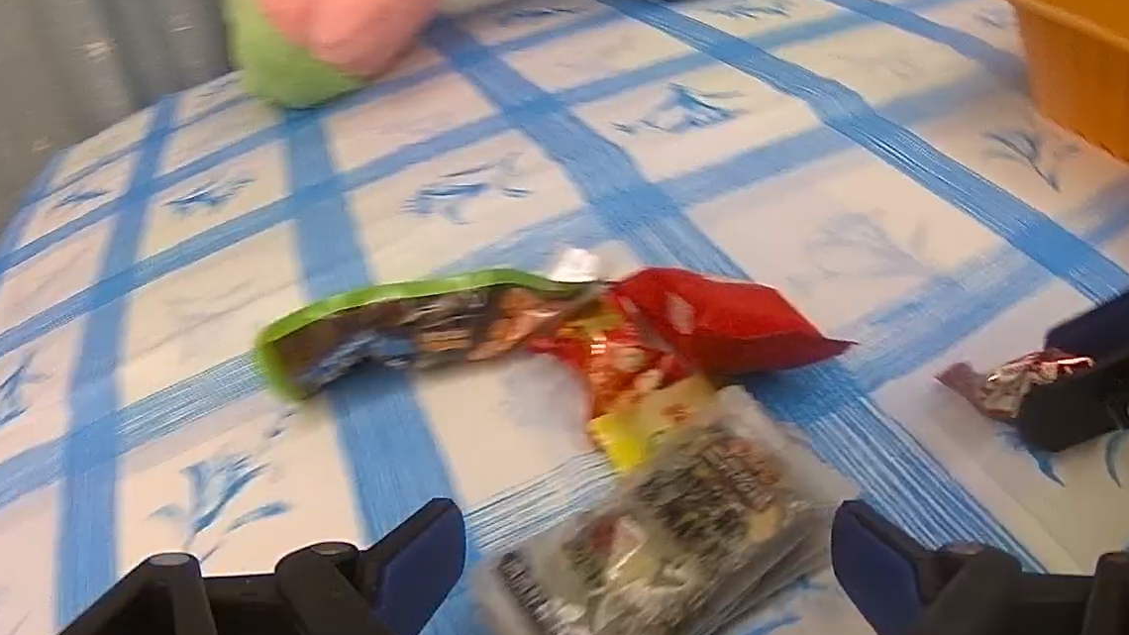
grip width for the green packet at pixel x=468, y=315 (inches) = 1.0
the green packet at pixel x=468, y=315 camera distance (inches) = 8.5
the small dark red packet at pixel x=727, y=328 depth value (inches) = 7.4
